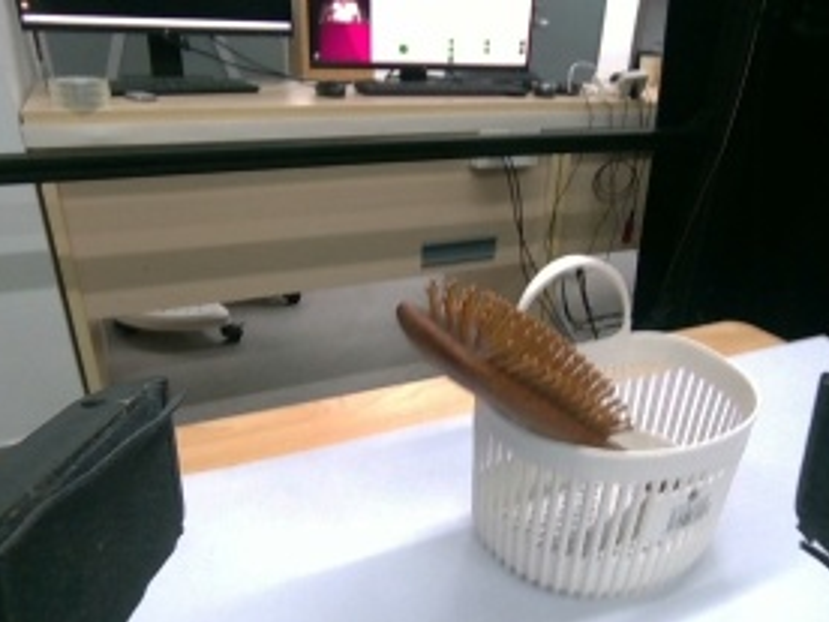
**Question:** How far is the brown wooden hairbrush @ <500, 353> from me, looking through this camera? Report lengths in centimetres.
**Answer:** 27.6 cm.

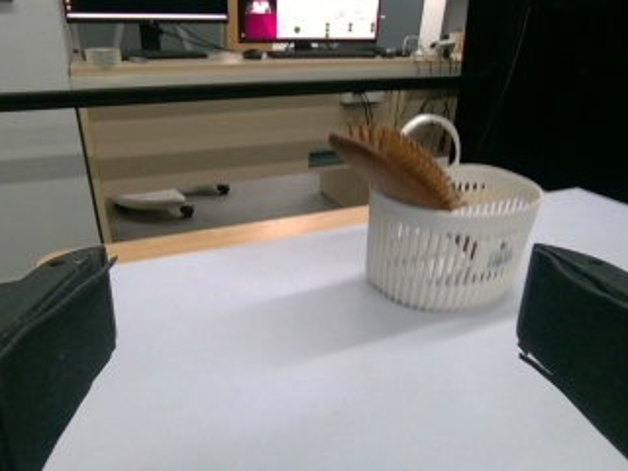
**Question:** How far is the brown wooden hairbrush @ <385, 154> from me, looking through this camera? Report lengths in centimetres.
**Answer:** 31.4 cm.

